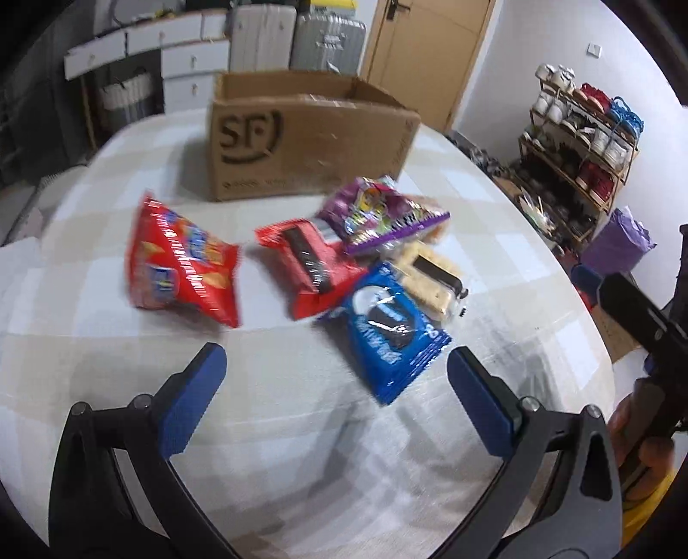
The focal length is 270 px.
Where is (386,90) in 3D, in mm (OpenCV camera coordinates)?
(454, -1670, 2014)

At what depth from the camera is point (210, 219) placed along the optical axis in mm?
303

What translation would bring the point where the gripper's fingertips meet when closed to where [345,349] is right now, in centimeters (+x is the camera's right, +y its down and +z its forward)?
(0.8, 3.7, 10.2)

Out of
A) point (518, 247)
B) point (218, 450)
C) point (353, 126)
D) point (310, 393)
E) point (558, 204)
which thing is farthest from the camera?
point (558, 204)

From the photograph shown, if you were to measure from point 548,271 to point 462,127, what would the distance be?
268.6cm

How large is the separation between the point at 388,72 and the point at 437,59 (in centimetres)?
55.3

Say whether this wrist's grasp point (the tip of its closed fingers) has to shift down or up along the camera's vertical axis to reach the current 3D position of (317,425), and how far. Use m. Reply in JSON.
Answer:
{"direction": "down", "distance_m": 0.088}

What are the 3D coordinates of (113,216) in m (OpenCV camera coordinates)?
(-0.322, -0.077, 0.273)

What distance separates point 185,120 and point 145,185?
291mm

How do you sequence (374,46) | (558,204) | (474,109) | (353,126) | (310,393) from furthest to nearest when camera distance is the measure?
1. (474,109)
2. (374,46)
3. (558,204)
4. (353,126)
5. (310,393)

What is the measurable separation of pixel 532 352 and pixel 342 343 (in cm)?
24.3

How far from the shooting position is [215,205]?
1.046ft

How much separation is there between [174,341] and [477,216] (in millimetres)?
487

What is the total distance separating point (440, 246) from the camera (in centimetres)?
34.5

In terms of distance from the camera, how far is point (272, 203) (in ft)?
1.094

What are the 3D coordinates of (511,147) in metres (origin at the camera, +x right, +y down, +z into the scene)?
(1.536, -1.088, 1.784)

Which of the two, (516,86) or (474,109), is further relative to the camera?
(474,109)

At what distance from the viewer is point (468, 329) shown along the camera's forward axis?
0.266 m

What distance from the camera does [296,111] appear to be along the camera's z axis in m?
0.240

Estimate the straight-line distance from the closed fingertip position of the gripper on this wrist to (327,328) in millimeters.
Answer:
114

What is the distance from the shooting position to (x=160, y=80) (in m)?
1.154

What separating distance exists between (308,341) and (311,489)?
0.131 metres

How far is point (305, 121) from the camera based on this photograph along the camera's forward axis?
256 millimetres

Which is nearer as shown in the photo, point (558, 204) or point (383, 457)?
point (383, 457)

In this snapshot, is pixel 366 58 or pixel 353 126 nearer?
pixel 353 126

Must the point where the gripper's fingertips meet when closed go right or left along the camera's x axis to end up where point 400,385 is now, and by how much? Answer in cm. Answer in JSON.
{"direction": "right", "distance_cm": 4.8}

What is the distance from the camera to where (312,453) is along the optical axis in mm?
167
